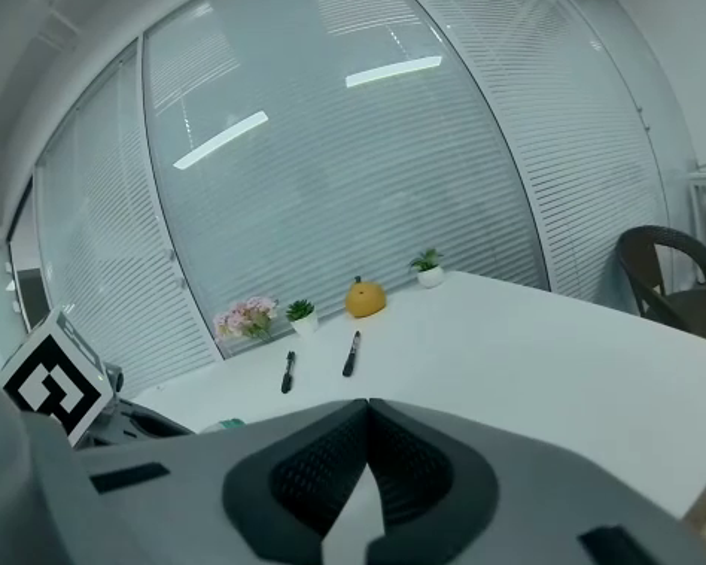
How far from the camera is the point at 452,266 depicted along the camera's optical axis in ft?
1.996

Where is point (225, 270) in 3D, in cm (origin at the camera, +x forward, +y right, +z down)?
(64.2, -38.6, -3.8)

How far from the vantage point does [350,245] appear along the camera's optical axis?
617mm

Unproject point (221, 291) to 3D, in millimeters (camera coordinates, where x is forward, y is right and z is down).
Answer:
(650, -408, 25)

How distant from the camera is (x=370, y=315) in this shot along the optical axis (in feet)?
1.618

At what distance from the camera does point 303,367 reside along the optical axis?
0.359 metres

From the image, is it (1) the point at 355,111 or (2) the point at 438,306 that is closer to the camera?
(2) the point at 438,306

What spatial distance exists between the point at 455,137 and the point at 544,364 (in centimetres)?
65.4

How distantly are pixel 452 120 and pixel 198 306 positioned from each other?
952 millimetres

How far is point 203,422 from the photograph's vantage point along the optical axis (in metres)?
0.288

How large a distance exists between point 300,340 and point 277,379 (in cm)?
17.4

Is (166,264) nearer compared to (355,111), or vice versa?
(355,111)

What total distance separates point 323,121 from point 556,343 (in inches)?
28.14

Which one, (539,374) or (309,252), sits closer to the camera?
(539,374)

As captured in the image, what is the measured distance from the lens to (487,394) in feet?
0.487

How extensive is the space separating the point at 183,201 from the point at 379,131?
63.2 centimetres

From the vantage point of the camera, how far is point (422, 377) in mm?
209

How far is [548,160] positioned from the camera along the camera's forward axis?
1.741ft

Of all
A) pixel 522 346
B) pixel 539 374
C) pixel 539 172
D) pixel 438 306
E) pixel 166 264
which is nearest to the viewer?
pixel 539 374

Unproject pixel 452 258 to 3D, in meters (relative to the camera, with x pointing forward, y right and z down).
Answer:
(0.606, 0.281, -0.070)

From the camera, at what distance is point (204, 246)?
2.078 feet

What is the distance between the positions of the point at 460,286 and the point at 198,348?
0.787 m

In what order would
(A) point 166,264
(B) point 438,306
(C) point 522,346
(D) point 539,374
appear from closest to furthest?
(D) point 539,374, (C) point 522,346, (B) point 438,306, (A) point 166,264
